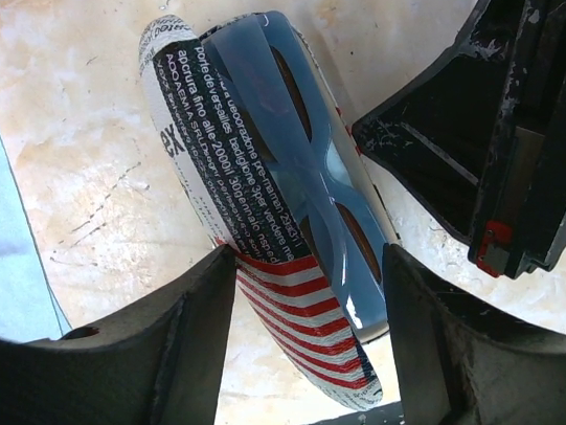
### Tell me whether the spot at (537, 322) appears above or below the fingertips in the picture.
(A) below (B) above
(A)

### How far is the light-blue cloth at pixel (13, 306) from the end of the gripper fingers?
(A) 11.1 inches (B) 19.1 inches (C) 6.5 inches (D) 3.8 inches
(C)

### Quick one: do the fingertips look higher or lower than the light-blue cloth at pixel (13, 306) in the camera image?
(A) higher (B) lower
(A)

